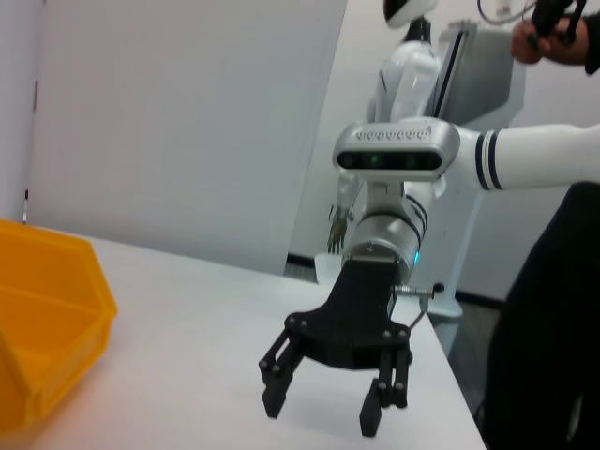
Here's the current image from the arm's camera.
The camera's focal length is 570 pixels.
The range offset of point column 317, row 178 beyond point column 130, row 277 is seven feet.
The range offset of point column 467, row 314 beyond point column 386, row 292 is eight feet.
The range offset of point column 535, row 82 beyond point column 91, row 182 is six feet.
In camera coordinates, point column 373, row 60 has a depth of nine feet.
